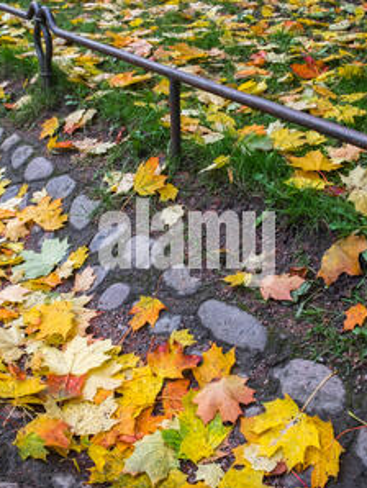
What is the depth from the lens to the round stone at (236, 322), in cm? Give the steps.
Opposite edges: (197, 312), (267, 338)
Actual size parallel to the image plane ≈ 27.2 cm
Apparent size = √((267 − 197)² + (338 − 312)²) = 75 px
Focal length ≈ 500 px
Distance from the camera = focal length × actual size / apparent size = 500 × 27.2 / 75 = 181.3 cm
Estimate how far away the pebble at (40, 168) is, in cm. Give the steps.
Opposite edges: (24, 168), (54, 168)
Actual size parallel to the image plane ≈ 17.2 cm
Apparent size = 54 − 24 = 30 px
Distance from the camera = focal length × actual size / apparent size = 500 × 17.2 / 30 = 286.7 cm
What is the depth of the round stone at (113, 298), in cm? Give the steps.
Opposite edges: (101, 309), (126, 284)
Actual size parallel to the image plane ≈ 15.6 cm
Apparent size = √((126 − 101)² + (309 − 284)²) = 35 px
Distance from the camera = focal length × actual size / apparent size = 500 × 15.6 / 35 = 222.9 cm
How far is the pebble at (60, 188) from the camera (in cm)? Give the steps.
Opposite edges: (45, 186), (76, 186)
Actual size parallel to the image plane ≈ 17.0 cm
Apparent size = 76 − 45 = 31 px
Distance from the camera = focal length × actual size / apparent size = 500 × 17.0 / 31 = 274.2 cm
